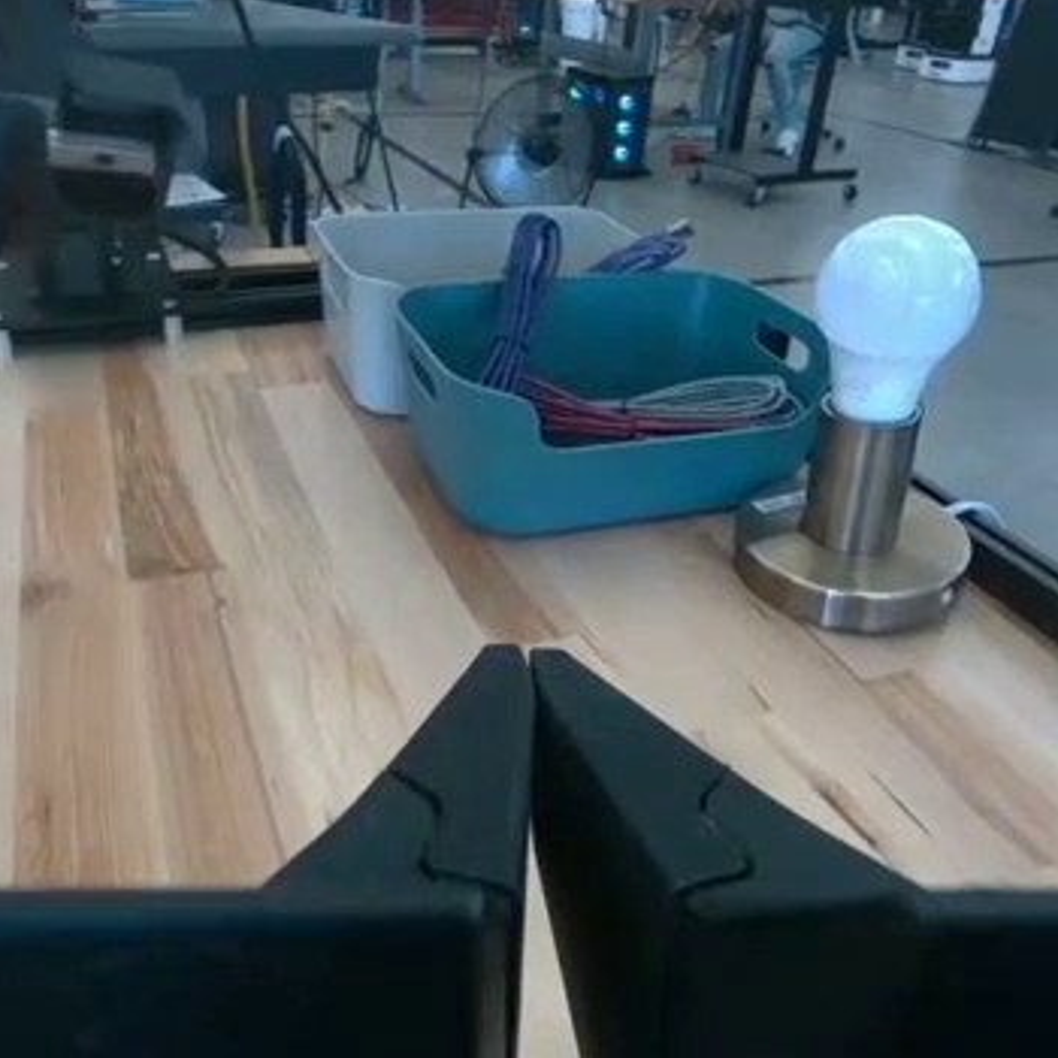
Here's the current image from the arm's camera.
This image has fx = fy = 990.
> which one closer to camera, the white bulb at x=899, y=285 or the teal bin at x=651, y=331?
The white bulb is closer.
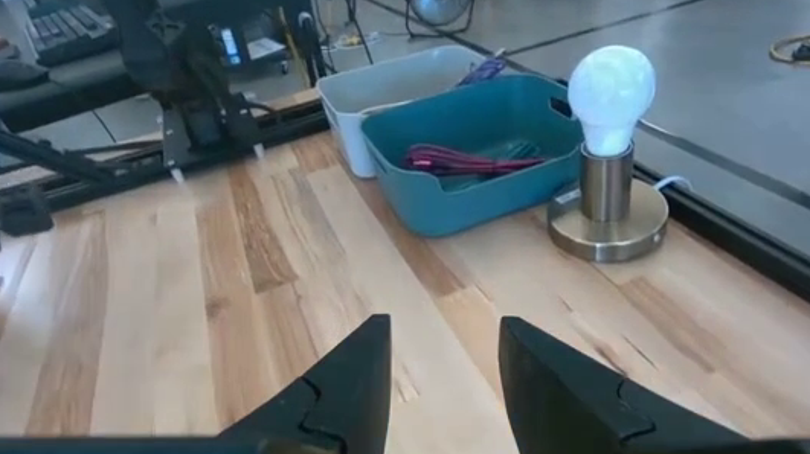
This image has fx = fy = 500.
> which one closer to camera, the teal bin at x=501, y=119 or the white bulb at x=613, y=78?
The white bulb is closer.
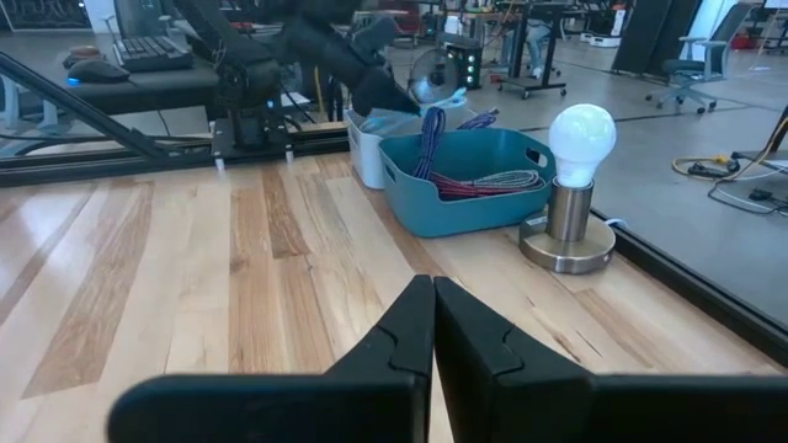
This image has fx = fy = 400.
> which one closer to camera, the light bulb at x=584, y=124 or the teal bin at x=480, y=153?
The light bulb is closer.
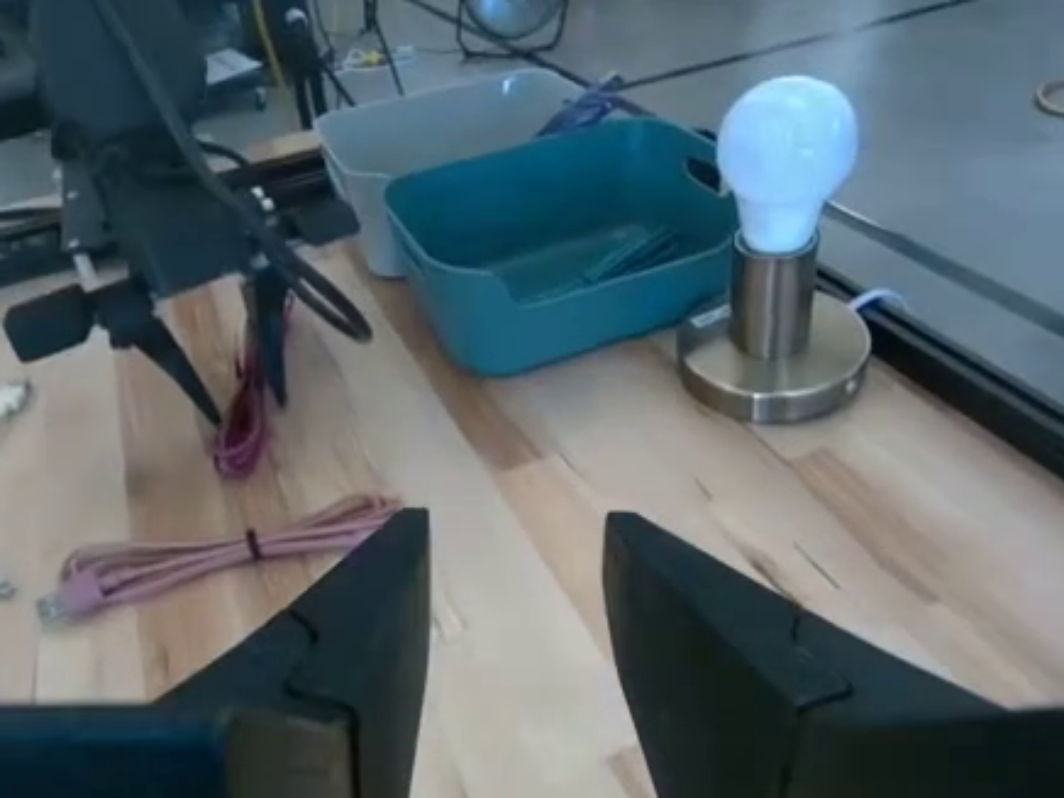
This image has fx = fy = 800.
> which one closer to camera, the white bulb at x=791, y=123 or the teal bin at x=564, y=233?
The white bulb is closer.
